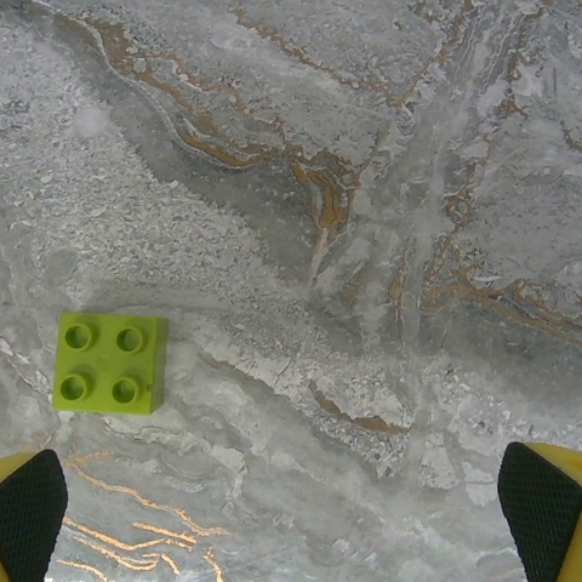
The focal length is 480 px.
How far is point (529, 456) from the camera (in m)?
0.083
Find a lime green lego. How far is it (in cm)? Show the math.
Pixel: (110, 354)
Edges: (106, 412), (112, 314)
Span in the image = √((112 − 106)² + (412 − 314)²) = 98 px
Real span ≈ 3.1 cm
Distance from the camera = focal length × real span / span in the image = 480 × 3.1 / 98 = 15.2 cm
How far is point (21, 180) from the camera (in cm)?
17.4
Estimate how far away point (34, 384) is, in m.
0.168
